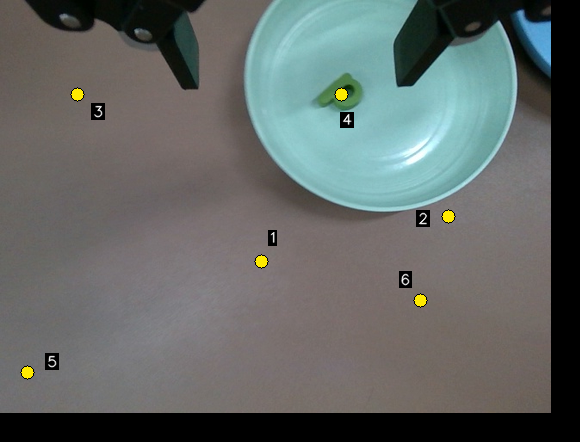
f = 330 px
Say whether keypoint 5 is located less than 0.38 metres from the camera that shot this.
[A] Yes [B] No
A
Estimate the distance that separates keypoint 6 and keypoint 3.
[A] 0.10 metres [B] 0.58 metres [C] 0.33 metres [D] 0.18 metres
C
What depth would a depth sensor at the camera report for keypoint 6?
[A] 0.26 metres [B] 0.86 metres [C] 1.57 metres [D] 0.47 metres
A
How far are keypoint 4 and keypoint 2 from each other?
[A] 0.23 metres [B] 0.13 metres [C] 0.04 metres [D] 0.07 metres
B
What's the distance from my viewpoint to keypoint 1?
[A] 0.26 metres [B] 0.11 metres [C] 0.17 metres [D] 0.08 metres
A
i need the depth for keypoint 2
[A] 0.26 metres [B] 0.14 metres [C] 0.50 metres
A
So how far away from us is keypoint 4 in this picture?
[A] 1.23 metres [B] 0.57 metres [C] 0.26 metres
C
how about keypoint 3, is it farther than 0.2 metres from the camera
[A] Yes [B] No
A
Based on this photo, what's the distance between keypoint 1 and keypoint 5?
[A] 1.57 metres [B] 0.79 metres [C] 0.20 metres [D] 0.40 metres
C
